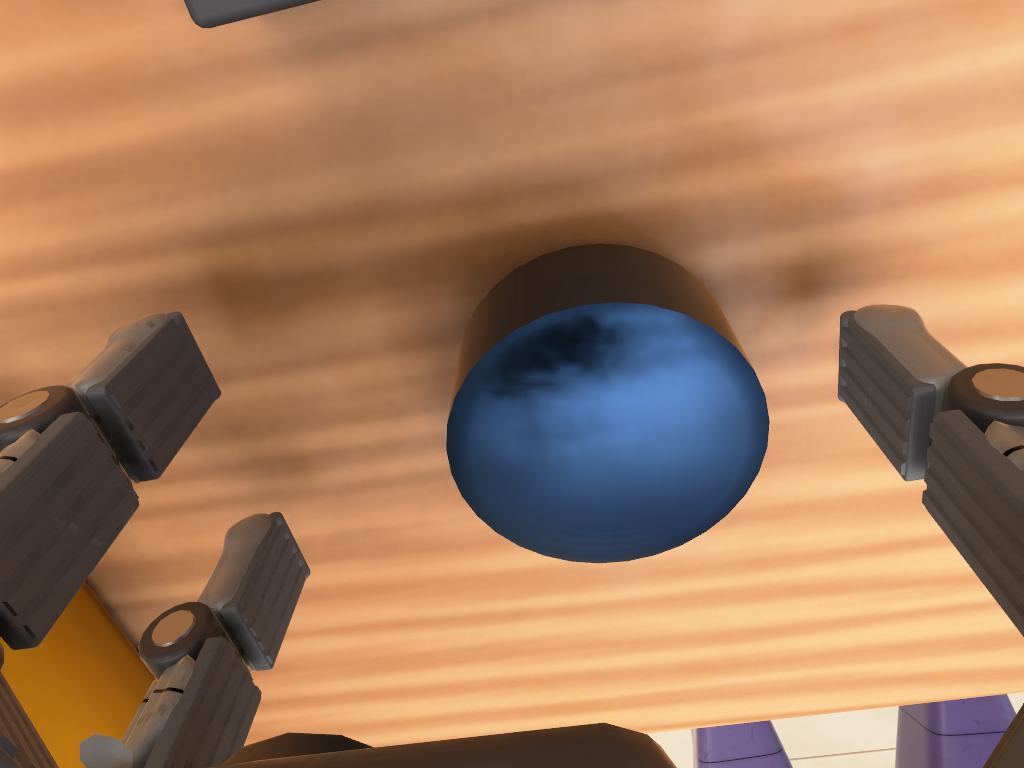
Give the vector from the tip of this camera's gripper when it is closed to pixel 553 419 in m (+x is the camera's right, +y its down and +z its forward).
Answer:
(0.004, 0.002, -0.013)

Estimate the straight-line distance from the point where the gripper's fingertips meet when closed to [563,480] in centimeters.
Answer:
1.7

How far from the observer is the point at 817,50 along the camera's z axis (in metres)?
0.136

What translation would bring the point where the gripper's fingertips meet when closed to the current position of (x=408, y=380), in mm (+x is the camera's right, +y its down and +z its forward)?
(-30, -6, 22)

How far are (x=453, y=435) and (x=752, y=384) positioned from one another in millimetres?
60

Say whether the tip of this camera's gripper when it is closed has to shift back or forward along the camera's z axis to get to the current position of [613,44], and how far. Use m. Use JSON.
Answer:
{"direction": "back", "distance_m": 0.018}

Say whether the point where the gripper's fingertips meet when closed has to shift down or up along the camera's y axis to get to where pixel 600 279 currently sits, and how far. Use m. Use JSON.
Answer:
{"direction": "up", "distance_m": 0.025}

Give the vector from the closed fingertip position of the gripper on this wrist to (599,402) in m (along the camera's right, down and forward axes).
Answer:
(0.013, -0.001, -0.016)

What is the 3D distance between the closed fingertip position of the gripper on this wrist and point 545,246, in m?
0.036

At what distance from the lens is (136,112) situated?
0.144m

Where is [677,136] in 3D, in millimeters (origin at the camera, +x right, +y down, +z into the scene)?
(34, -50, 145)

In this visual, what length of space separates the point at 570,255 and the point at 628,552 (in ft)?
0.220

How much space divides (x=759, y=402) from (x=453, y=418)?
6.0cm

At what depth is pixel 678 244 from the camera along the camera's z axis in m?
0.157

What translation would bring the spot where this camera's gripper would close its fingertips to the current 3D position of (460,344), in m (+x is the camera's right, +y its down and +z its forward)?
(-0.017, -0.014, 0.017)

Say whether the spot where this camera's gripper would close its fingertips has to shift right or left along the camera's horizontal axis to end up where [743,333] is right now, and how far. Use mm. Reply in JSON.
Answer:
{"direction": "right", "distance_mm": 50}

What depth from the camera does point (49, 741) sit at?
189mm

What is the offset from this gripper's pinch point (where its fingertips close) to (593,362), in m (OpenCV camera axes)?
(0.011, -0.009, -0.020)

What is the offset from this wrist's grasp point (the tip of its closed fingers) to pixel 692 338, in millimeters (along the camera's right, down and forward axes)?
(29, -13, -22)

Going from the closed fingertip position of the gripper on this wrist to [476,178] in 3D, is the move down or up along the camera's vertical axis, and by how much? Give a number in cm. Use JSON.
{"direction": "up", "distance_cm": 4.8}
